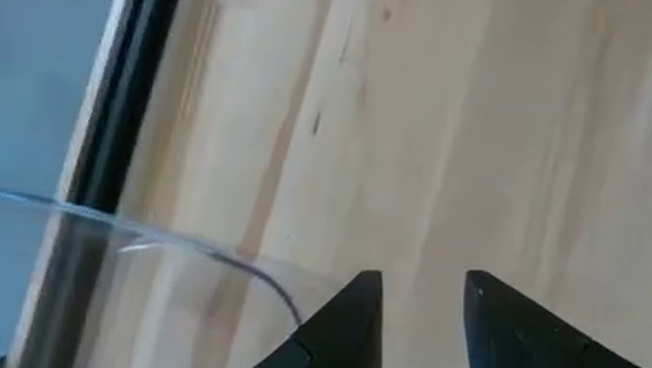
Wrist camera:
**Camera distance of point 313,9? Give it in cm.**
31.4 cm.

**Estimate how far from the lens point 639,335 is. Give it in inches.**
9.5 in.

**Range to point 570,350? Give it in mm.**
68 mm.

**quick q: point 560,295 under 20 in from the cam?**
Yes.

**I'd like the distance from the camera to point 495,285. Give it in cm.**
9.6 cm.

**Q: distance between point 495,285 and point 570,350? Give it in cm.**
2.8 cm.

